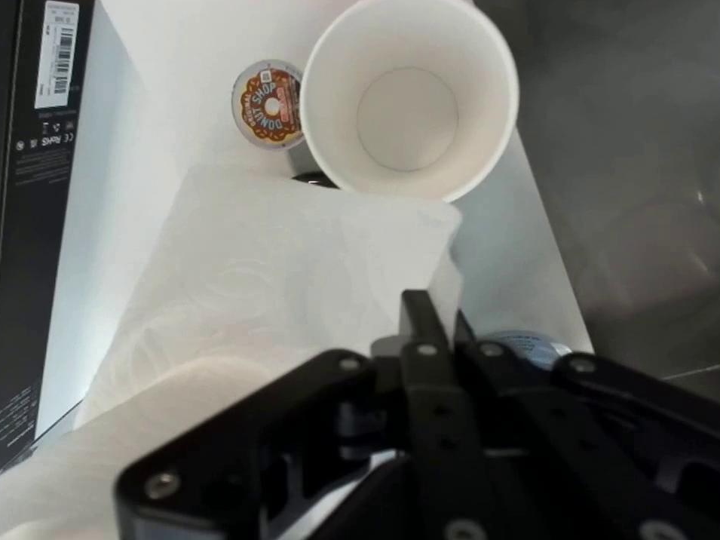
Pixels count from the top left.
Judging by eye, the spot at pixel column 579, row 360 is 0.125 m from the camera.
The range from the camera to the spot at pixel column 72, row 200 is 0.409 m.
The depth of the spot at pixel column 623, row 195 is 0.525 m.
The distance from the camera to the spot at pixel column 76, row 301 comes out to 0.443 m.
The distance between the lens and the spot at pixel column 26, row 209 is 0.365 m.
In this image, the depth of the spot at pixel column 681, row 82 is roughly 0.480 m.
